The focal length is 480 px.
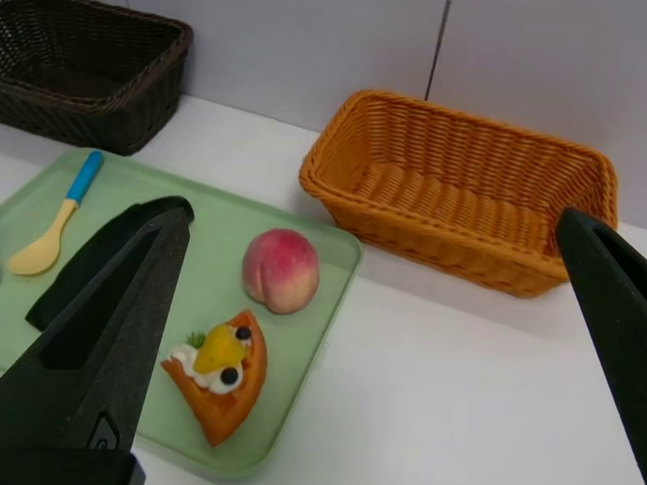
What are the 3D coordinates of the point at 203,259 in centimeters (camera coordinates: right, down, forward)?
(-12.1, 1.8, 48.7)

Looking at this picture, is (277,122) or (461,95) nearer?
(461,95)

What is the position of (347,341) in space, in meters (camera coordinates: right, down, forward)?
(0.022, 0.091, 0.437)

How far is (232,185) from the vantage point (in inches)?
22.30

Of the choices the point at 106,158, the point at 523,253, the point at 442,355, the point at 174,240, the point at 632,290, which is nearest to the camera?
the point at 632,290

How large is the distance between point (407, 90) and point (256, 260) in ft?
0.92

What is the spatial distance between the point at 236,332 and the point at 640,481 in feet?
1.11

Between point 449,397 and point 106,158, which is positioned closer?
point 449,397

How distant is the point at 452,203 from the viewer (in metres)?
0.55

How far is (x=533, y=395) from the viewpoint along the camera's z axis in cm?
41.0

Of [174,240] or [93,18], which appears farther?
[93,18]

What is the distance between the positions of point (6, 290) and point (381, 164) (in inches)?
16.52

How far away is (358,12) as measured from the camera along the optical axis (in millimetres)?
508

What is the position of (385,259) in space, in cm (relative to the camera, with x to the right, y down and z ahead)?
(6.5, 1.7, 50.3)

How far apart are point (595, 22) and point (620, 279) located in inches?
17.24

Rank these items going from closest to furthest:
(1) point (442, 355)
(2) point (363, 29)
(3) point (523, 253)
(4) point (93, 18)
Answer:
1. (3) point (523, 253)
2. (1) point (442, 355)
3. (2) point (363, 29)
4. (4) point (93, 18)

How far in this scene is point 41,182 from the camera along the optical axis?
545 millimetres

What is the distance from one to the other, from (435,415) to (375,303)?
4.65 inches

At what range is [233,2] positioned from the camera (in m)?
0.56

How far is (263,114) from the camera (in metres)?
0.66

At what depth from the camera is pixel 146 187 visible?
0.55m

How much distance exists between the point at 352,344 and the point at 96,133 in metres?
0.37

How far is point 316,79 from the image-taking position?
22.98 inches
